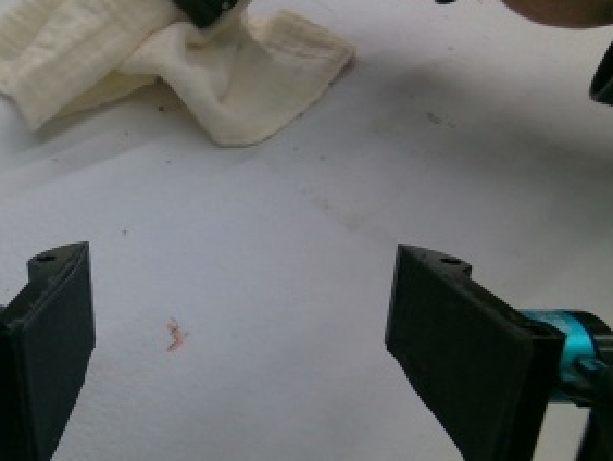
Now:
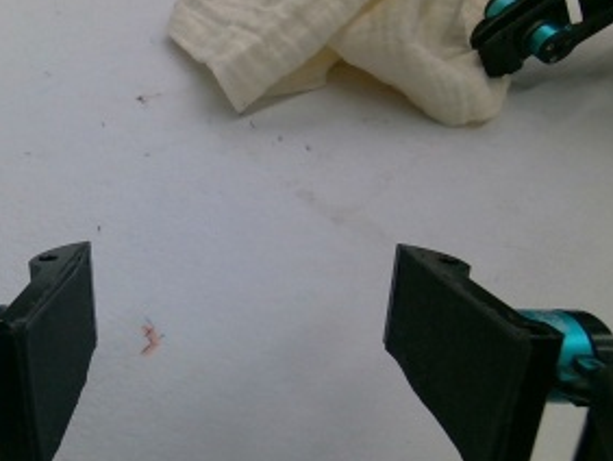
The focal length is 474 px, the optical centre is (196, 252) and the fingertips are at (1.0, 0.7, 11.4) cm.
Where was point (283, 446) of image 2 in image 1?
[301, 439]
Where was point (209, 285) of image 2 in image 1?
[230, 287]
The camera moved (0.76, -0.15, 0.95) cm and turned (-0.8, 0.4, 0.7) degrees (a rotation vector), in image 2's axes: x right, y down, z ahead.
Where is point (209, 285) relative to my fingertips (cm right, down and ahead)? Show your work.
Same point in image 1: (230, 287)
Lens distortion: small
With the camera's turn undone = (230, 287) rotated by (0.8, -0.4, -0.7) degrees = (227, 280)
Disparity in x = 227 - 209 = 18 px
Pixels from centre = 227 - 196 = 31 px
Depth = (focal length · move right - pixels from centre · move ahead) / disparity = (474 · 0.76 - 31 · 0.95) / 18 = (360.24 - 29.45) / 18 = 330.79 / 18 = 18.4 cm
Right of the camera = (x - centre x) · depth / focal length = (209 - 196) · 18.4 / 474 = 0.5 cm
Down from the camera = (y - centre y) · depth / focal length = (285 - 252) · 18.4 / 474 = 1.3 cm
From the fingertips = (right, down, depth) - fingertips = (0.5, 1.3, 18.4) - (1.0, 0.7, 11.4) = (-0.5, 0.6, 7.0) cm
Is that point where the fingertips would close? no
